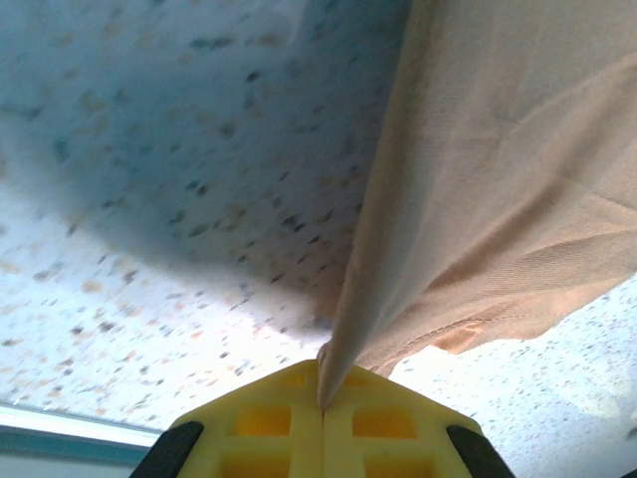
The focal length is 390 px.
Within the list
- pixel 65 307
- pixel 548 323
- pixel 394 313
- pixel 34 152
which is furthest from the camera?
pixel 548 323

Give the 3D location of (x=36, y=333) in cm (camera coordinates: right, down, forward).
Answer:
(-6.6, 2.2, 9.0)

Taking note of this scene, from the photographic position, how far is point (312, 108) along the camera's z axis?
0.253ft

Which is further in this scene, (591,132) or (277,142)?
(591,132)

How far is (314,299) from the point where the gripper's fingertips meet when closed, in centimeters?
2.6

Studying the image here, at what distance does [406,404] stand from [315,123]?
57 mm

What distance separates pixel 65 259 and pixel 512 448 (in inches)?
12.85

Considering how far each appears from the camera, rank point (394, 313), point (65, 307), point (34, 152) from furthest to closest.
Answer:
point (394, 313), point (65, 307), point (34, 152)

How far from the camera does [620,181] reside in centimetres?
12.4

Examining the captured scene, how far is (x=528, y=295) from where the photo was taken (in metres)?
0.146

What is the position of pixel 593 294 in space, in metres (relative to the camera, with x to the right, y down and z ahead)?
(0.119, 0.024, 0.166)

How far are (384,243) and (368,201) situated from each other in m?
0.012

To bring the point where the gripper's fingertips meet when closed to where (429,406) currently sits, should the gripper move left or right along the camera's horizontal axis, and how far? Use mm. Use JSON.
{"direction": "right", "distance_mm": 18}

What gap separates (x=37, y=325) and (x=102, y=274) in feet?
0.069

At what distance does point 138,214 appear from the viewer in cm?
8.0

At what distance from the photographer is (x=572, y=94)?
0.316 feet

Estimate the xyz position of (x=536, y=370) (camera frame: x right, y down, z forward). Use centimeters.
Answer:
(11.8, 7.1, 20.7)

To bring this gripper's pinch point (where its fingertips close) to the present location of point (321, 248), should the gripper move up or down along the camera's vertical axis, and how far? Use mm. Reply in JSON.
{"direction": "up", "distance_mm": 32}

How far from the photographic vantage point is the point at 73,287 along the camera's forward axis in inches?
3.37

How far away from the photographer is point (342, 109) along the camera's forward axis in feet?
0.260

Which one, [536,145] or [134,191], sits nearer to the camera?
[134,191]

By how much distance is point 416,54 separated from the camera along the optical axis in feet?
0.248

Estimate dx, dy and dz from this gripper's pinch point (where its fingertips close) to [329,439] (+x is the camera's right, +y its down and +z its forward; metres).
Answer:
(0.000, -0.004, -0.034)

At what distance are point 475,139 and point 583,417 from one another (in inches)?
12.28

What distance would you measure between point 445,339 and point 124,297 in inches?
4.46

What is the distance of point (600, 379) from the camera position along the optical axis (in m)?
0.252

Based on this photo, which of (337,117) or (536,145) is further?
(536,145)
